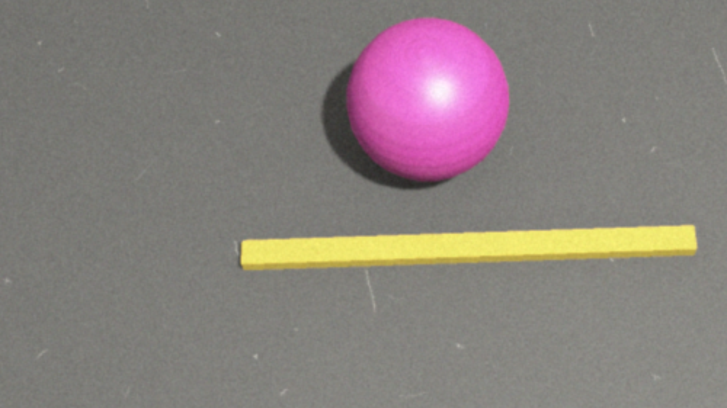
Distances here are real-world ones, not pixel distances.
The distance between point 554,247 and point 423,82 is 76 millimeters.
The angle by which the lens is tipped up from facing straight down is 29 deg.
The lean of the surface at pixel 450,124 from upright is 38 deg.
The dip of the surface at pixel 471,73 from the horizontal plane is 36 deg.
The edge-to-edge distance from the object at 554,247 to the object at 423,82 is 19 millimeters.
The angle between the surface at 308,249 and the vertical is 90 deg.
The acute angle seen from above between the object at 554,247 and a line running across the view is 0 deg.
